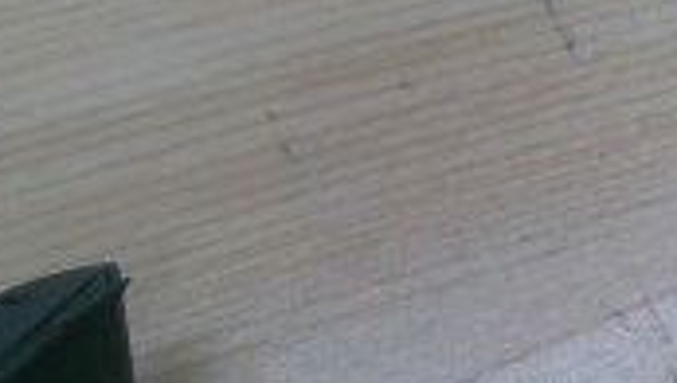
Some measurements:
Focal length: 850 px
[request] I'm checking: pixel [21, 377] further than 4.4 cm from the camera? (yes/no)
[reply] yes
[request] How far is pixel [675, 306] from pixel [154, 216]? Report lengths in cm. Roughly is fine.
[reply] 7
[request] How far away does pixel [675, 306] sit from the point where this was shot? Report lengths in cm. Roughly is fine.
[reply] 10
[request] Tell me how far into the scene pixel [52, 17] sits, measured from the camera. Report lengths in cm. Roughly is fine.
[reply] 13
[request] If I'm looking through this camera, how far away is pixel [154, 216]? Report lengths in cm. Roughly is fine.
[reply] 11
